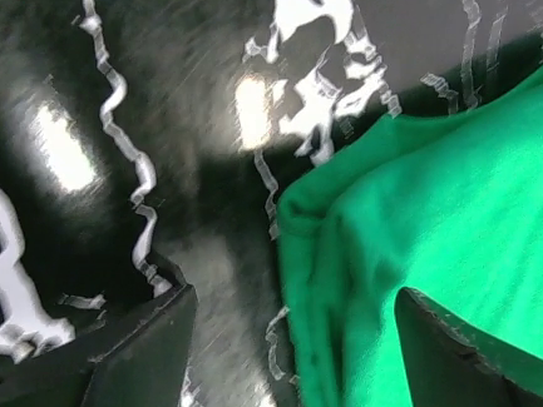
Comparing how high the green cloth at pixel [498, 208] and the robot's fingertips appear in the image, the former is higher.
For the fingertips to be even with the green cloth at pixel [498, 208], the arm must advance 5cm.
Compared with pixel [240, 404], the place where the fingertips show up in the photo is higher.
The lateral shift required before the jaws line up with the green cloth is 8cm to the right.
